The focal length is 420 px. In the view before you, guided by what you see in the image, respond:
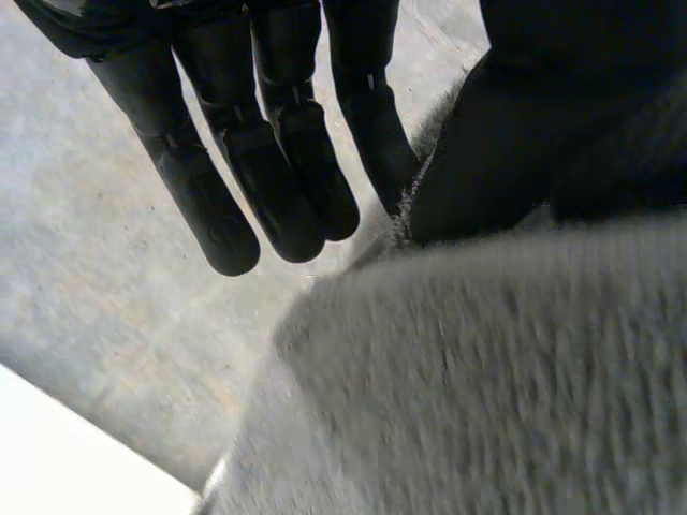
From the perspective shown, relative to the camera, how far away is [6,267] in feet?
1.310

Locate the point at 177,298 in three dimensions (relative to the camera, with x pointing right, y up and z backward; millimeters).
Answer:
(-174, -39, -437)

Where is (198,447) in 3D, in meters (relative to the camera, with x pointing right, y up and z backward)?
(-0.156, -0.199, -0.445)

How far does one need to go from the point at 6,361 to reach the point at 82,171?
0.643 ft

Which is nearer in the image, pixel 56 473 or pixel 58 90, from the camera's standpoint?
pixel 56 473

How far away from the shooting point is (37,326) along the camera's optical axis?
406 millimetres

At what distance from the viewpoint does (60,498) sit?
31.4 centimetres

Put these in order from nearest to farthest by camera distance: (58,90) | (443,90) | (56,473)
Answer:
(56,473) < (58,90) < (443,90)

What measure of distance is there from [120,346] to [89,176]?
17.3 cm

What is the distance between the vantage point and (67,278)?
0.412 metres

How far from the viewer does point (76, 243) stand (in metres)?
0.413

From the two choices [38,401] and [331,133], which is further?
[331,133]

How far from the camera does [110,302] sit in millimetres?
422

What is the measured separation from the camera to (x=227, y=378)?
0.452 m

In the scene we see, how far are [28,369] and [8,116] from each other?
0.243m

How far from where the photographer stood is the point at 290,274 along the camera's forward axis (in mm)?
465

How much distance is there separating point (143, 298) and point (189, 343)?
66 mm

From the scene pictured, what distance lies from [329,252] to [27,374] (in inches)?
12.66

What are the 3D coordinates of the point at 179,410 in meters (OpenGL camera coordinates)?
(-0.173, -0.157, -0.441)

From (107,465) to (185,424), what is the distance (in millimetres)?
82

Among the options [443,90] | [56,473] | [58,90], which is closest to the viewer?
[56,473]

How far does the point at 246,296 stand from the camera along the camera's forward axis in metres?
0.454
